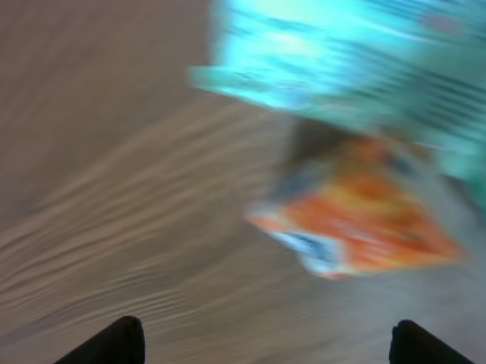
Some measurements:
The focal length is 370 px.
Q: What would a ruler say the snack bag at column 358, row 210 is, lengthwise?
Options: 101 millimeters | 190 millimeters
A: 101 millimeters
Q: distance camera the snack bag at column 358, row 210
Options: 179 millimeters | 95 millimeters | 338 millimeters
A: 179 millimeters
